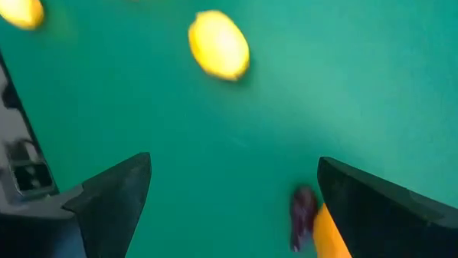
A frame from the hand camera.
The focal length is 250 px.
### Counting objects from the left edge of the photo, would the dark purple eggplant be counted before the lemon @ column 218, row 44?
no

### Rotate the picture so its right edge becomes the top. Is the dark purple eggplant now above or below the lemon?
above

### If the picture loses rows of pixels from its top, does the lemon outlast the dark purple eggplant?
no

